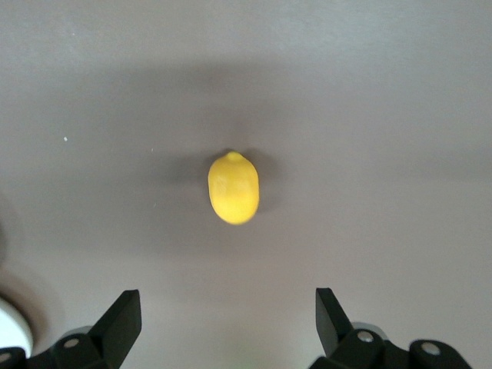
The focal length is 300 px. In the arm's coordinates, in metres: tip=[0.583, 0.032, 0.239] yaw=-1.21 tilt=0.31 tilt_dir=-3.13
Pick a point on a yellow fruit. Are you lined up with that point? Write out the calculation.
Yellow fruit: at (233, 176)
Spot straight below the gripper: (255, 166)
Offset right in the image ~ -0.024 m
Offset up in the image ~ -0.004 m
Image right, in the arm's axes = (cos(yaw), sin(yaw)) = (cos(-1.21), sin(-1.21)) = (0.353, -0.936)
Image up, in the arm's axes = (-sin(yaw), cos(yaw)) = (0.936, 0.353)
Move = offset right * image right + offset up * image up = -0.024 * (0.353, -0.936) + (-0.004) * (0.936, 0.353) = (-0.012, 0.021) m
Goal = tip + move = (0.583, 0.032) + (-0.012, 0.021) = (0.571, 0.053) m
Distance to move = sqrt((-0.012)**2 + 0.021**2) = 0.024 m
Lined up (within 0.02 m)? 0.024 >= 0.02, so no
